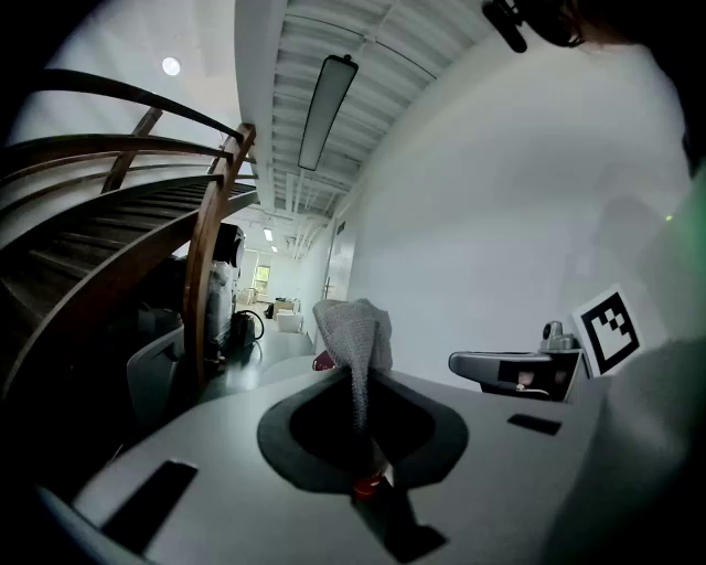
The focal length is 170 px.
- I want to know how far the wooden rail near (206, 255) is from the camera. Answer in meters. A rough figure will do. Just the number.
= 1.00
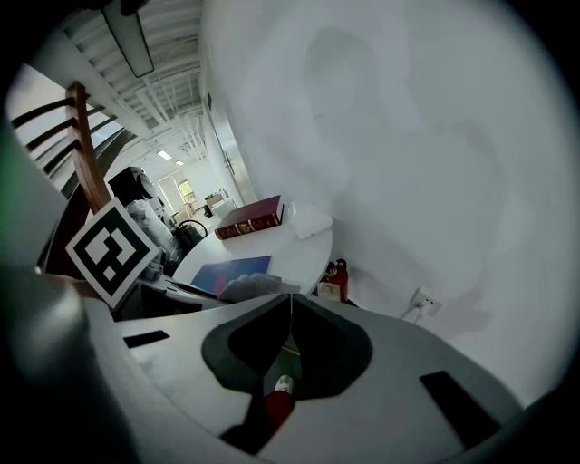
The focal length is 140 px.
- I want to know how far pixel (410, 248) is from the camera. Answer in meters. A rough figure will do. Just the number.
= 0.29
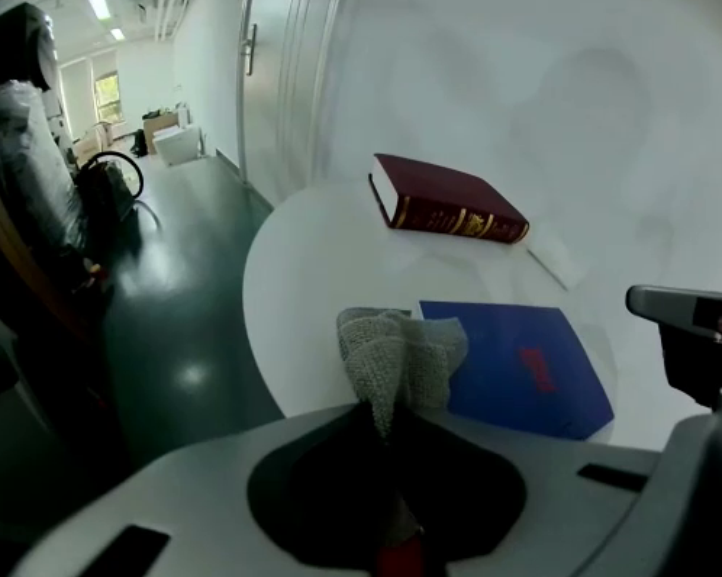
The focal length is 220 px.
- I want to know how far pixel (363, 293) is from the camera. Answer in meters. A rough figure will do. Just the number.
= 0.19
